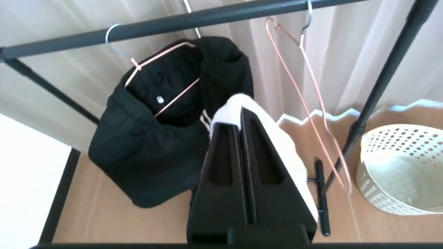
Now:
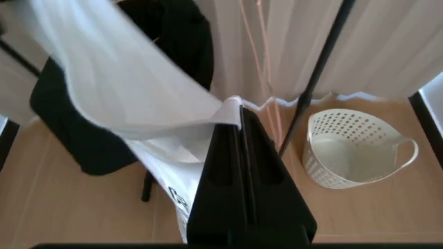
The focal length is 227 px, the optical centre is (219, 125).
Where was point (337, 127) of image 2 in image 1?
[396, 143]
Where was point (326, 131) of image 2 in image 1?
[383, 147]
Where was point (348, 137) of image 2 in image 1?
[411, 153]
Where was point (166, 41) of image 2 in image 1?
[205, 82]
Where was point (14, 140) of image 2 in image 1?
[78, 165]
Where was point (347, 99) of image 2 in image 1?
[405, 109]
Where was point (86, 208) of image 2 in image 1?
[138, 230]
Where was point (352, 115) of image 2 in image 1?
[415, 131]
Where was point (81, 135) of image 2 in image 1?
[132, 176]
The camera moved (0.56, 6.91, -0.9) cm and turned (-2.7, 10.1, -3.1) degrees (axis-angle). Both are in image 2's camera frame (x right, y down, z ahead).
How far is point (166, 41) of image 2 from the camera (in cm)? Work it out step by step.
Same point in image 1: (205, 82)
Lens distortion: small
Corrected for the turn = (205, 82) rotated by (2.7, -10.1, 3.1) degrees = (166, 68)
Shift in y = 68 - 41 = 27 px
Pixels from centre = 68 - 125 = -57 px
Depth = (focal length × move down - pixels from centre × move ahead) / shift = (227 × 6.91 - (-57) × (-0.9)) / 27 = (1568.57 - 51.3) / 27 = 1517.27 / 27 = 56.2 cm
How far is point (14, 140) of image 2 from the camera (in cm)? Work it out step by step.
Same point in image 1: (78, 165)
Lens distortion: small
Corrected for the turn = (78, 165) rotated by (2.7, -10.1, 3.1) degrees = (14, 149)
Shift in y = 149 - 140 = 9 px, too small to triangulate
Depth ≈ 158.6 cm
